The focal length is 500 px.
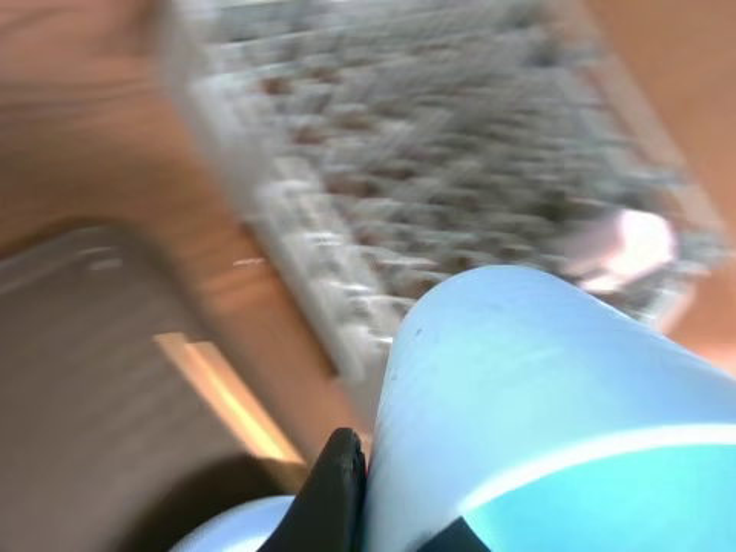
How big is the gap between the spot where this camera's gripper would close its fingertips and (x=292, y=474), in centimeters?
29.3

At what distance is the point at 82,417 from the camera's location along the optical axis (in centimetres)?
31.3

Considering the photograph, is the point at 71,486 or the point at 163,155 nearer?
the point at 71,486

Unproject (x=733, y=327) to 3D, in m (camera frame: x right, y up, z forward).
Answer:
(0.564, -0.079, 0.757)

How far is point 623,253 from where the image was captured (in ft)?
1.66

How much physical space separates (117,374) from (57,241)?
0.10 metres

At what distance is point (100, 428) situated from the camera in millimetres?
316

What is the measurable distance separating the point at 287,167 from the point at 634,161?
1.649ft

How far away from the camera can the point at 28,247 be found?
1.087 ft

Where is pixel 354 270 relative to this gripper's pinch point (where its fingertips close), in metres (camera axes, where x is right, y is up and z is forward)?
(-0.009, 0.037, 0.243)

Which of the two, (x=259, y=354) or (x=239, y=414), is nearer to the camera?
(x=239, y=414)

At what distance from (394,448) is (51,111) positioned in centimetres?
40.6

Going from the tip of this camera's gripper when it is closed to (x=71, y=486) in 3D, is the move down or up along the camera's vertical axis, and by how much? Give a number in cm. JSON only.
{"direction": "down", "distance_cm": 9.4}

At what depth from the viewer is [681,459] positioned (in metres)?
0.10

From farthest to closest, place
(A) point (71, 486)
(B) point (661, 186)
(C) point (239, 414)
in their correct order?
(B) point (661, 186) → (C) point (239, 414) → (A) point (71, 486)

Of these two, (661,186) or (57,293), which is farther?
(661,186)

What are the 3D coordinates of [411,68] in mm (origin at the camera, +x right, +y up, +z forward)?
(48, 230, 549)

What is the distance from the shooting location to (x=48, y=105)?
36.8 centimetres

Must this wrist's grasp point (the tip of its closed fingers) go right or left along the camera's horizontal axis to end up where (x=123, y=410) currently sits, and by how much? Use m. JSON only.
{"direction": "left", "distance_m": 0.160}

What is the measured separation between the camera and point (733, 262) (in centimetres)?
77.7

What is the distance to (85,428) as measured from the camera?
0.31 meters

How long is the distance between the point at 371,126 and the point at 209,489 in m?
0.35

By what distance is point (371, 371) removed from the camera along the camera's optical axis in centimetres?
36.4

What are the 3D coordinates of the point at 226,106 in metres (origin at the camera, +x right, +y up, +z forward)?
(-0.104, 0.124, 0.363)

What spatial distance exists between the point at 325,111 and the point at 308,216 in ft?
0.56

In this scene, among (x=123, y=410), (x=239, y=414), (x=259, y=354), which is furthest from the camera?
(x=259, y=354)

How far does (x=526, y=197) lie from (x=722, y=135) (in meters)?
0.38
